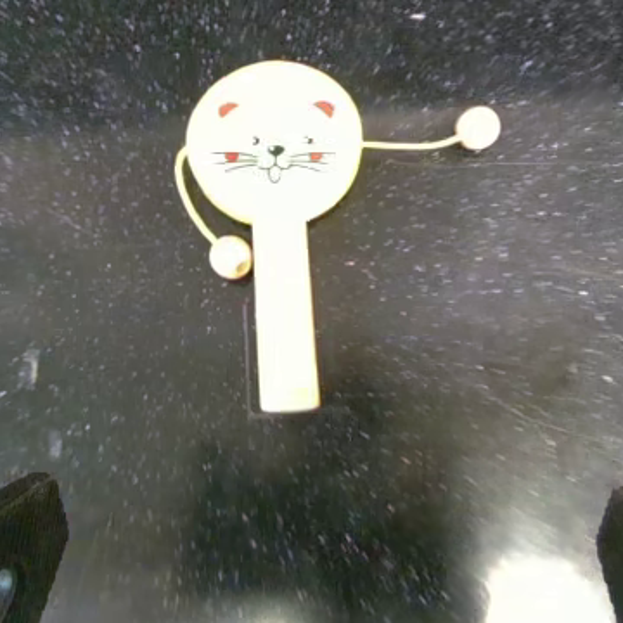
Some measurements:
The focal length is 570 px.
how far ahead of the gripper tips is the cat-faced rattle drum located at (x=276, y=141) along its axis
Give it in centimeters.

About 8.7 cm.

Find the offset of the straight handle located at (x=286, y=329) from the fingertip point, expressed in the gripper frame. Give it in centimeters.

1.3 cm to the left, 0.1 cm up, 5.6 cm forward.

The cat-faced rattle drum located at (x=276, y=141), left or right of the fingertips, and how much, in centimeters?

1.8 cm to the left.

